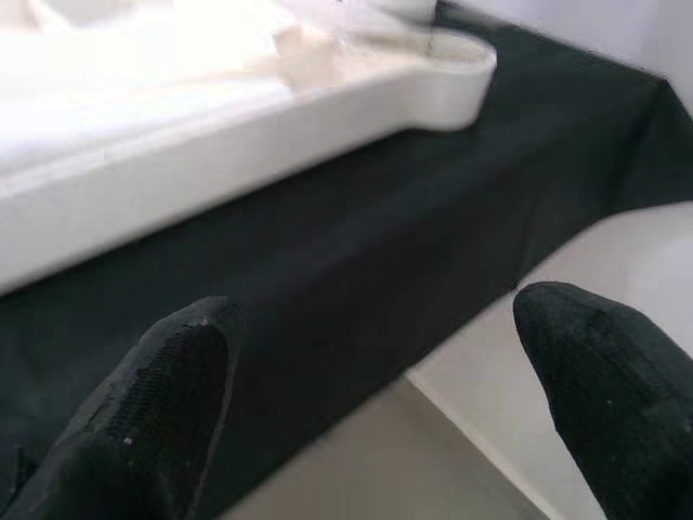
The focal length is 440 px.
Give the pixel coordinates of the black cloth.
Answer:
(357, 272)

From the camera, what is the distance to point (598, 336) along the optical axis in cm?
7.3

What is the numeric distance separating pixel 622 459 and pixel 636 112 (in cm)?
39.6

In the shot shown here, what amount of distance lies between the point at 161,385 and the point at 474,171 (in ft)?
0.726

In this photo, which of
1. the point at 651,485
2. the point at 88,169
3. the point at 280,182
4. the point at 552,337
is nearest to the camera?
the point at 651,485

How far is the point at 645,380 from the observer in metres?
0.063

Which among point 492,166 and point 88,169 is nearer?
point 88,169

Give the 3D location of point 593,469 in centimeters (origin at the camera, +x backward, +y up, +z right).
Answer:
(-7.3, -3.5, 4.0)

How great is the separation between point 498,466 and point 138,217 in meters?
0.842

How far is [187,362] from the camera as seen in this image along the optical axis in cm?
7.4

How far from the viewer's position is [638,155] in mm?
419

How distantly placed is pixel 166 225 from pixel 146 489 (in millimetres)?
153

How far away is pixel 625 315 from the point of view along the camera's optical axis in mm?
74

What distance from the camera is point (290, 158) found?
223mm

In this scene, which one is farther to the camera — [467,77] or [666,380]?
[467,77]

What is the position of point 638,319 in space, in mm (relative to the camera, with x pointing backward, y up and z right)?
(-74, -10, 48)

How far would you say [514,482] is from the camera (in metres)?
0.815

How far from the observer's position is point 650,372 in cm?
6.3
